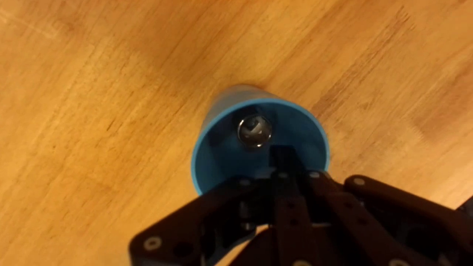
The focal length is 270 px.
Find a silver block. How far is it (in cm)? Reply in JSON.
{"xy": [255, 131], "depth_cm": 21.3}
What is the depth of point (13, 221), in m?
0.236
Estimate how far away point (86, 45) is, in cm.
18.7
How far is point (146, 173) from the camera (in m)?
0.233
